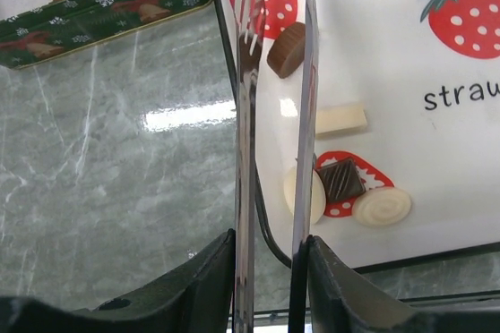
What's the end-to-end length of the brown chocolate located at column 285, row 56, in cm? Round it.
3 cm.
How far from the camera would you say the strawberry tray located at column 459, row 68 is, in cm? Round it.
23 cm.
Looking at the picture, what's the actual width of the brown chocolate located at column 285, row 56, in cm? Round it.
2 cm.
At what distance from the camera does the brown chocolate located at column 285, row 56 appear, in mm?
226 mm.
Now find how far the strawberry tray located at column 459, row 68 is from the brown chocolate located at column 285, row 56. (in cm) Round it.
11 cm.
